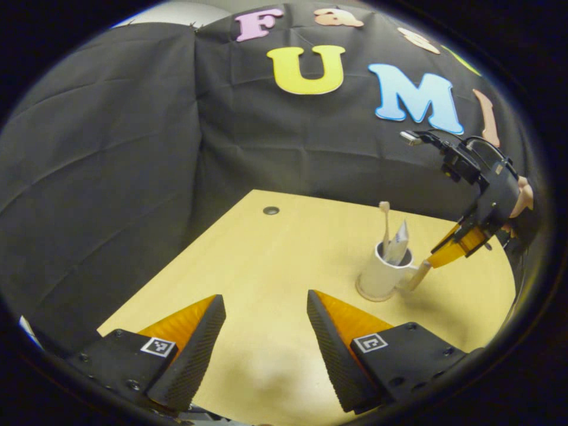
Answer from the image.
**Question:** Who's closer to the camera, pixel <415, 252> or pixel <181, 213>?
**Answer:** pixel <415, 252>

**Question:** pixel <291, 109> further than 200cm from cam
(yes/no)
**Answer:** no

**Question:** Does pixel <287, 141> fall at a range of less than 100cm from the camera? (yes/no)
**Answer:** yes

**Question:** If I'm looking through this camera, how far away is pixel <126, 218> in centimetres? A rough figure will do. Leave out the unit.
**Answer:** 54

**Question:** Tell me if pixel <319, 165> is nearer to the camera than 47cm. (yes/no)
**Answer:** no

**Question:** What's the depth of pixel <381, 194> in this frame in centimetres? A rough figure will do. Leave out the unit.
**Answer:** 73

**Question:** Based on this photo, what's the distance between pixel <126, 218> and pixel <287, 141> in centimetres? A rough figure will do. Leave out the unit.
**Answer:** 75

